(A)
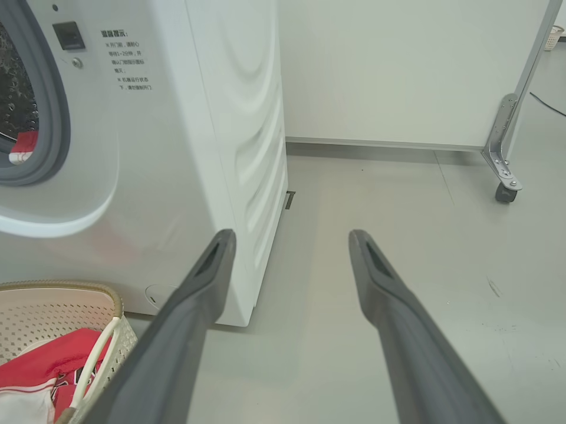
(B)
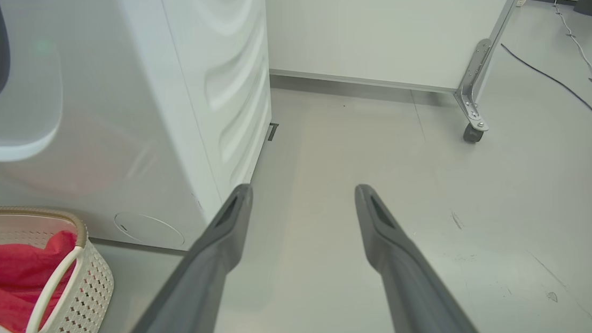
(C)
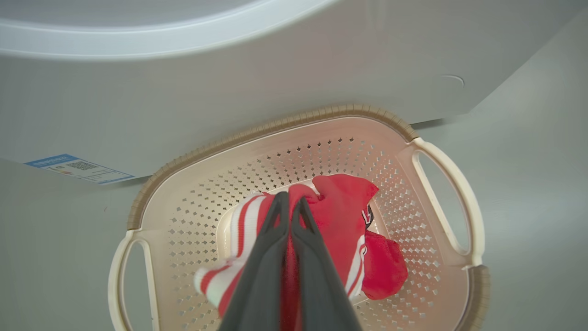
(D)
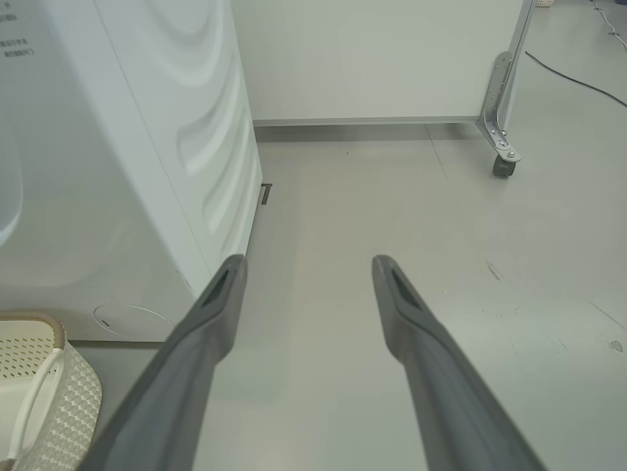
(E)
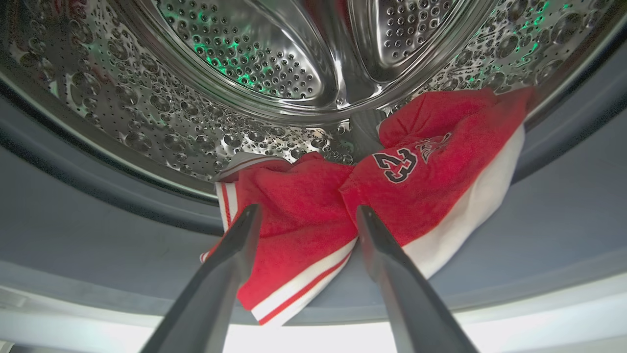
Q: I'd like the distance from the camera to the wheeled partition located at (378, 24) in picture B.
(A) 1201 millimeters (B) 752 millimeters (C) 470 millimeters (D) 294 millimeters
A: B
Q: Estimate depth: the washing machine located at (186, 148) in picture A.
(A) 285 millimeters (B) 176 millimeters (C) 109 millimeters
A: A
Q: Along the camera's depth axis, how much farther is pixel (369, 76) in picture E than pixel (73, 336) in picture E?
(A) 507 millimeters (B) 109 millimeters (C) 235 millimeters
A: C
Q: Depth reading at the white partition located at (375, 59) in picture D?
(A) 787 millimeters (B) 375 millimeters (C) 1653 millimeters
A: A
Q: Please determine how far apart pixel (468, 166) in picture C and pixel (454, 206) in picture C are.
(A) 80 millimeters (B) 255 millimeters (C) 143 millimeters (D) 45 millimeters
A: A
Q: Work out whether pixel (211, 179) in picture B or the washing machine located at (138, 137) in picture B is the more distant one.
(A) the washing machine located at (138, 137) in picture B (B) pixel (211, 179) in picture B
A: B
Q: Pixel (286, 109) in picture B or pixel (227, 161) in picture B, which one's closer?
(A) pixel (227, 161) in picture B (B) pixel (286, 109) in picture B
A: A
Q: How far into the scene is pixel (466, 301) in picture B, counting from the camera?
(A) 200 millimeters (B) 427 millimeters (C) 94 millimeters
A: B
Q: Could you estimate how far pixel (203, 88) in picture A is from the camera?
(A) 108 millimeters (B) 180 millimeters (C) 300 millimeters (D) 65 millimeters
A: C
